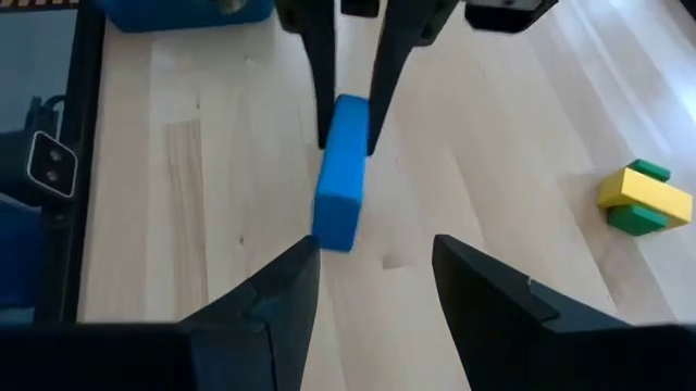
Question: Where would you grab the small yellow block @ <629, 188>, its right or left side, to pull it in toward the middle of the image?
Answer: Left.

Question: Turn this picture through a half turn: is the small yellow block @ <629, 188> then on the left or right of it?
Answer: Left.

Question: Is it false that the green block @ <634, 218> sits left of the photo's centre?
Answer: Yes.

